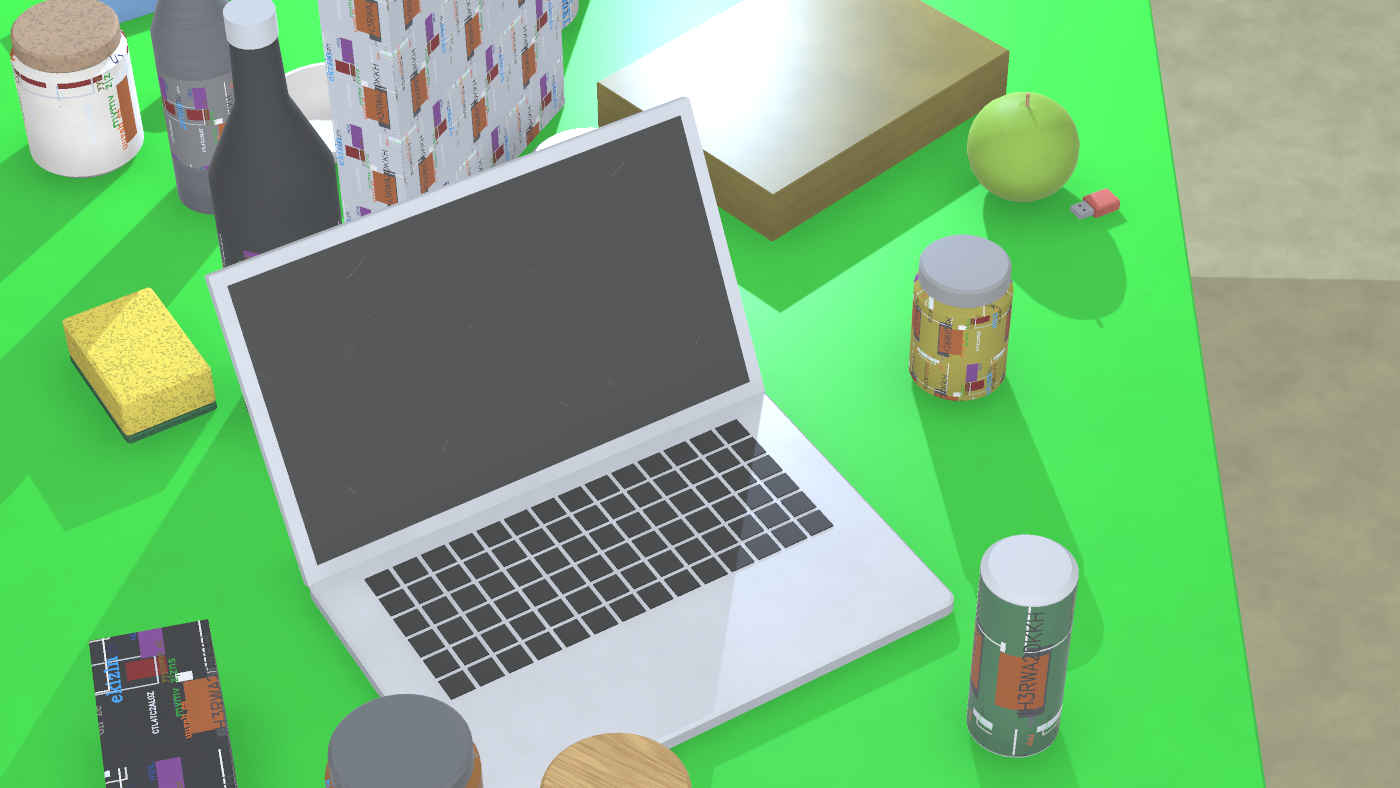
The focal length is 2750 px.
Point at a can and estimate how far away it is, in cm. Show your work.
Location: (1021, 644)
Endpoints: (973, 641), (1068, 650)
Span in pixels = sqrt((1068 - 973)^2 + (650 - 641)^2) = 95 px
True span: about 5.2 cm
Depth = focal length * true span / span in pixels = 2750 * 5.2 / 95 = 150.5 cm
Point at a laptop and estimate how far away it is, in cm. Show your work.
Location: (556, 455)
Endpoints: (436, 188), (698, 734)
Span in pixels = sqrt((698 - 436)^2 + (734 - 188)^2) = 606 px
True span: about 36.0 cm
Depth = focal length * true span / span in pixels = 2750 * 36.0 / 606 = 163.4 cm
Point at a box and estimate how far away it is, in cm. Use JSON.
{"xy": [812, 96], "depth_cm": 194.4}
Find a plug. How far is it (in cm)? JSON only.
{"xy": [1096, 204], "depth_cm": 190.6}
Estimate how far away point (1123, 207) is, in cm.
191.7
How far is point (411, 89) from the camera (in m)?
1.784
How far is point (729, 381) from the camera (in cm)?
175.0
